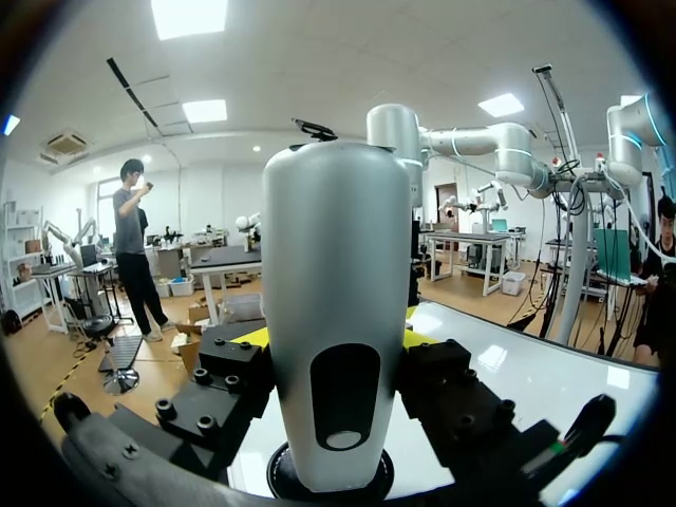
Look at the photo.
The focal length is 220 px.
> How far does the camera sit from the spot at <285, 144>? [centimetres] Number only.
386.8
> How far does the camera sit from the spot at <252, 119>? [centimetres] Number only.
281.4
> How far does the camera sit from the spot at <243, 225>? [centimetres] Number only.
151.7
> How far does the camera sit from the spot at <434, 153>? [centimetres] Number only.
70.9
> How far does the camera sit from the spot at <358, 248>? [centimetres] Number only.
7.0
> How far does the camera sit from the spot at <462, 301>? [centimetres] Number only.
238.5
